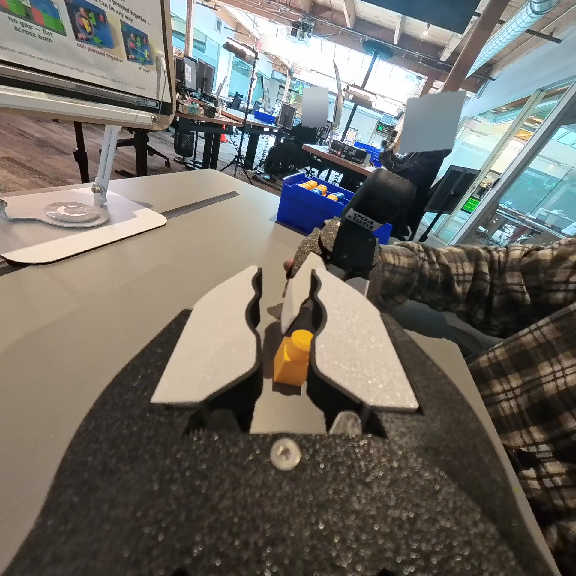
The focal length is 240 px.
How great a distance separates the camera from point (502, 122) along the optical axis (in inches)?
167.05

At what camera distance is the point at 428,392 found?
66mm

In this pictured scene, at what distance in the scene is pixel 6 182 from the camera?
5.493ft

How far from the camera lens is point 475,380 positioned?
0.392 meters

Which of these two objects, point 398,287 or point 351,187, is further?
point 351,187

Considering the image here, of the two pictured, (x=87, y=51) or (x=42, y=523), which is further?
(x=87, y=51)

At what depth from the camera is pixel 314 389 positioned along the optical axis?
74 millimetres

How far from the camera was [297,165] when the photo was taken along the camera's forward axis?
446.7cm

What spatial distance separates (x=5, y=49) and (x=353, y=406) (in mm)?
391

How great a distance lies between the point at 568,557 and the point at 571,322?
24.8 cm

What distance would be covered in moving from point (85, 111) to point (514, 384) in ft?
2.135

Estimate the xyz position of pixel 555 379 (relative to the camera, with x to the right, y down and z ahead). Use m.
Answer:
(0.340, 0.117, 0.307)

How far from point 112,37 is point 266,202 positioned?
0.470 metres

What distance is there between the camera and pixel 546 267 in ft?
1.154

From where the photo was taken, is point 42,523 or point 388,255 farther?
point 388,255

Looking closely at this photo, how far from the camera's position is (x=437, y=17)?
2.911 m

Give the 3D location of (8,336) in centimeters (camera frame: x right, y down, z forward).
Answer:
(-24.0, 4.2, 20.7)
